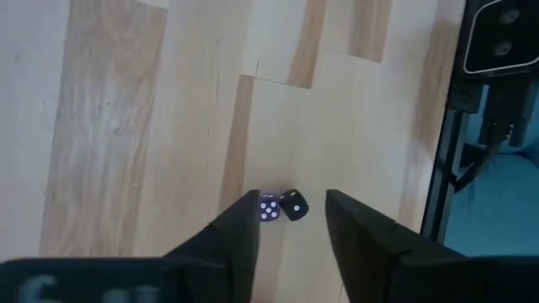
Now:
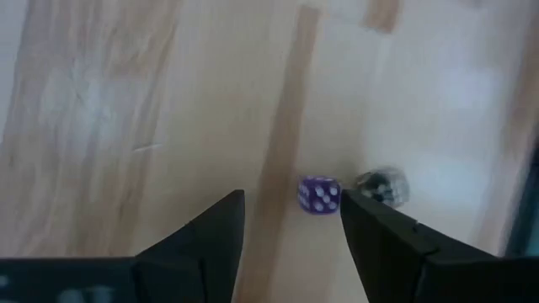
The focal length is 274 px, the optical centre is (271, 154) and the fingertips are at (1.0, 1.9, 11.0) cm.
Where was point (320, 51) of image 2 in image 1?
[257, 106]
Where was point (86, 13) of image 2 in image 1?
[95, 97]
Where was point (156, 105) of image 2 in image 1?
[143, 154]
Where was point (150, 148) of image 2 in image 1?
[141, 183]
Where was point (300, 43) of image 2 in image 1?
[241, 102]
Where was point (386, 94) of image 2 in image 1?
[310, 133]
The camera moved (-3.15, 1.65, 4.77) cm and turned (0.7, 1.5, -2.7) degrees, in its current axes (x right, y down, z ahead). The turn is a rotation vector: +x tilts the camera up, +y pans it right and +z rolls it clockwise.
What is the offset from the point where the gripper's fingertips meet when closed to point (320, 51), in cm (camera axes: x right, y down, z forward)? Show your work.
In image 1: (257, 106)
Lens distortion: small
Corrected for the turn = (257, 106) rotated by (-0.7, -1.5, 2.7) degrees = (252, 109)
Disparity in x = 252 - 320 = -68 px
Pixels from centre = 252 - 271 = -19 px
Depth = (focal length × move right - pixels from centre × move ahead) / disparity = (274 × (-3.15) - (-19) × 4.77) / (-68) = (-863.1 - (-90.63)) / (-68) = -772.47 / (-68) = 11.4 cm
Right of the camera = (x - centre x) × depth / focal length = (320 - 271) × 11.4 / 274 = 2.0 cm
Down from the camera = (y - centre y) × depth / focal length = (51 - 154) × 11.4 / 274 = -4.3 cm
From the fingertips = (right, down, depth) - fingertips = (2.0, -4.3, 11.4) - (1.0, 1.9, 11.0) = (1.0, -6.2, 0.4) cm
Would closing now pinch that exact spot? no
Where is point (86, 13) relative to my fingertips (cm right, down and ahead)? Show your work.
In image 1: (95, 97)
Lens distortion: small
Corrected for the turn = (95, 97) rotated by (-0.7, -1.5, 2.7) degrees = (88, 91)
Disparity in y = 91 - 13 = 78 px
Pixels from centre = 91 - 154 = -63 px
Depth = (focal length × move down - pixels from centre × move ahead) / disparity = (274 × 1.65 - (-63) × 4.77) / 78 = (452.1 - (-300.51)) / 78 = 752.61 / 78 = 9.6 cm
Right of the camera = (x - centre x) × depth / focal length = (86 - 271) × 9.6 / 274 = -6.5 cm
Down from the camera = (y - centre y) × depth / focal length = (13 - 154) × 9.6 / 274 = -4.9 cm
From the fingertips = (right, down, depth) - fingertips = (-6.5, -4.9, 9.6) - (1.0, 1.9, 11.0) = (-7.5, -6.8, -1.4) cm
Would closing now pinch that exact spot? no
